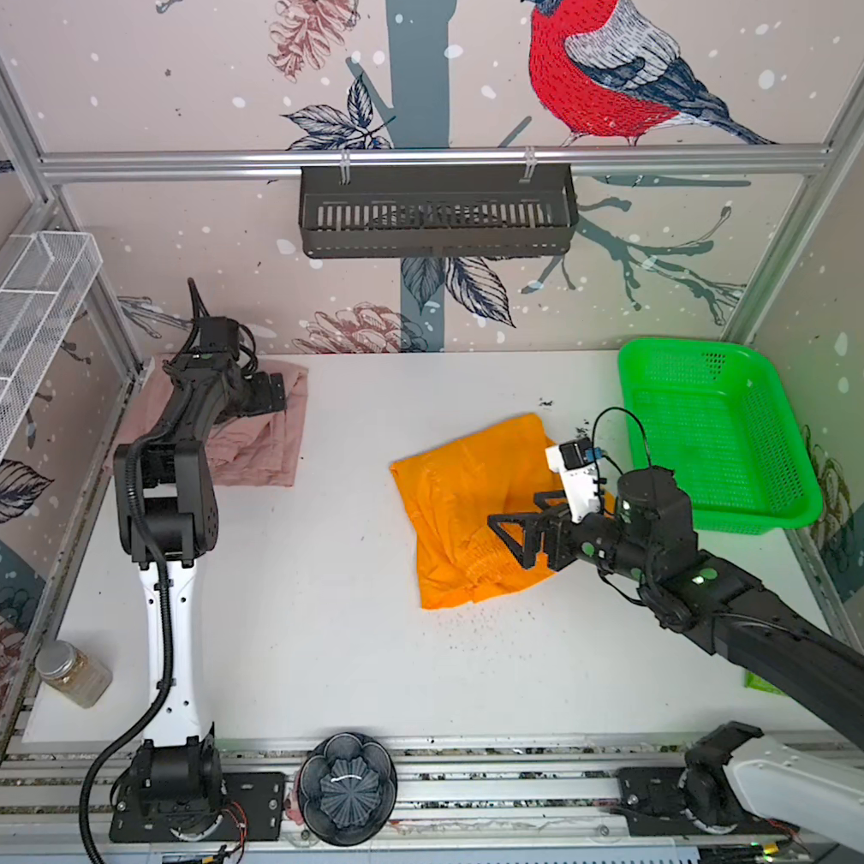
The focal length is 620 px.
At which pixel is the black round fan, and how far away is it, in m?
(348, 782), 0.752 m
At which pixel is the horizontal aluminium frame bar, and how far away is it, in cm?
(58, 163), 92.9 cm
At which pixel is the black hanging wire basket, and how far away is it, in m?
(365, 216), 1.076 m
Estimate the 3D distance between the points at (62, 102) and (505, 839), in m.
1.134
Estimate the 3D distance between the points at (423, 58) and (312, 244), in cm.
29.8
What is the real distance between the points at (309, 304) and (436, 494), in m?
0.451
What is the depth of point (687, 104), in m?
0.910
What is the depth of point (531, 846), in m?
0.721
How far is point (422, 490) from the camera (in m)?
0.988
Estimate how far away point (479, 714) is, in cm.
82.1
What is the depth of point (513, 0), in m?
0.814
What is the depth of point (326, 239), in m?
0.918
